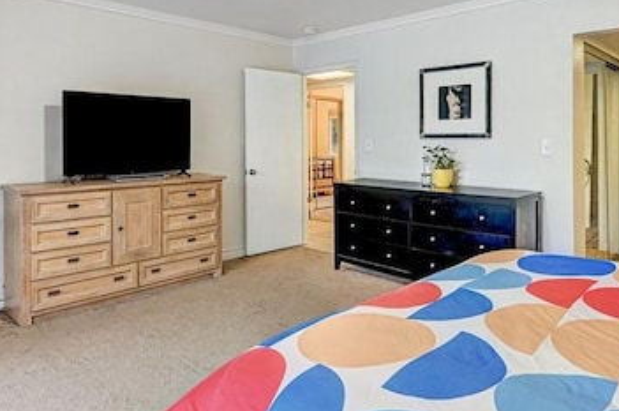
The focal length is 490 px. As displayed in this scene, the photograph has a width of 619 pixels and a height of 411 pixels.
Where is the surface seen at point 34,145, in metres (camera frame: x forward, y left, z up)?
(3.58, 2.09, 0.46)

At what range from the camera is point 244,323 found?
3367 millimetres

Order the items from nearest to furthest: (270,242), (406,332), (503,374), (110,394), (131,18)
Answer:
(503,374)
(406,332)
(110,394)
(131,18)
(270,242)

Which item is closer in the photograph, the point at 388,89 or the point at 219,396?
the point at 219,396

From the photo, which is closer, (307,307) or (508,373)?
(508,373)

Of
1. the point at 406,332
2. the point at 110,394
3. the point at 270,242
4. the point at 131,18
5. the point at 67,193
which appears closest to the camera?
the point at 406,332

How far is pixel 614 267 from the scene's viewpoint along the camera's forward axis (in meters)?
2.24

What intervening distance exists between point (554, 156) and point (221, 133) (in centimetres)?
296

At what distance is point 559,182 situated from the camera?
379 centimetres

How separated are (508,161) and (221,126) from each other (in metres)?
2.66

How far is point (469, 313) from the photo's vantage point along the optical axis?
1651mm

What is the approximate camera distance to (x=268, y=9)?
13.5 ft

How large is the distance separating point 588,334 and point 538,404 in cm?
48

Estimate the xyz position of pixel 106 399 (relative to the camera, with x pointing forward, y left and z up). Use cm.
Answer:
(242, 97, -90)

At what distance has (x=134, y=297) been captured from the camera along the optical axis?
12.6 ft

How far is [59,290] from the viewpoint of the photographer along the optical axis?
3.38 metres

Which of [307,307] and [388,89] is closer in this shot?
[307,307]

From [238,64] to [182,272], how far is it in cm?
220

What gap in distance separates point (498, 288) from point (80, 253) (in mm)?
2760

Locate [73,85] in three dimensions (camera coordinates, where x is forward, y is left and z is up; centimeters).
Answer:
(374, 190, 96)

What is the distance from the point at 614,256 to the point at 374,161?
8.86 feet

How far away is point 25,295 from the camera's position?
321 centimetres

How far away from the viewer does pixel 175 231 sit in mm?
4020
